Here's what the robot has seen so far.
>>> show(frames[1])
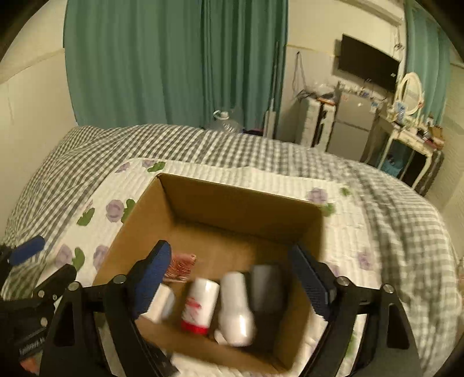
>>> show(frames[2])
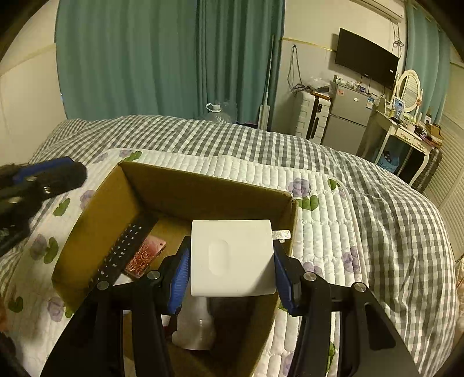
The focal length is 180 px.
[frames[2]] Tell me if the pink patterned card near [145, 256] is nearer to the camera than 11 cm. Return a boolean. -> false
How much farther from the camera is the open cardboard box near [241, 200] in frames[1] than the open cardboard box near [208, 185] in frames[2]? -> 3 cm
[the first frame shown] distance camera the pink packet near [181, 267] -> 23 cm
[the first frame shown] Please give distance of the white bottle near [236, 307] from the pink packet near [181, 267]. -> 9 cm
